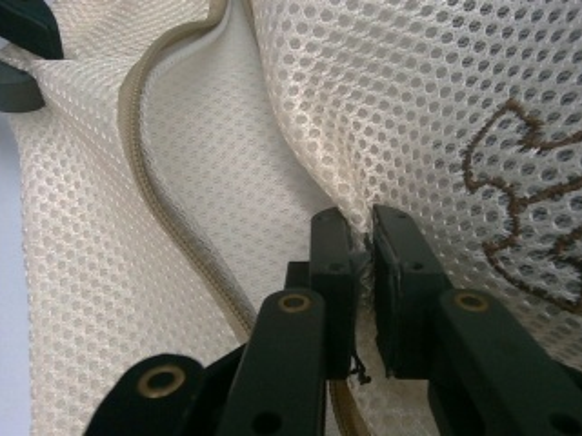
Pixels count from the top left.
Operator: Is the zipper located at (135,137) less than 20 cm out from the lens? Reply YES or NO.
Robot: YES
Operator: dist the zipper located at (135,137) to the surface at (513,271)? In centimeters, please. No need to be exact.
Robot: 11
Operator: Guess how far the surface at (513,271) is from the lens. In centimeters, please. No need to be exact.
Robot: 9
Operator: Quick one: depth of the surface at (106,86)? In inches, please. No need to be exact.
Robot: 5
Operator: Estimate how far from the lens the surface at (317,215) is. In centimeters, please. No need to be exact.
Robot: 11
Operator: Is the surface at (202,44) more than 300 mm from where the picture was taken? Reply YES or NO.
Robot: NO
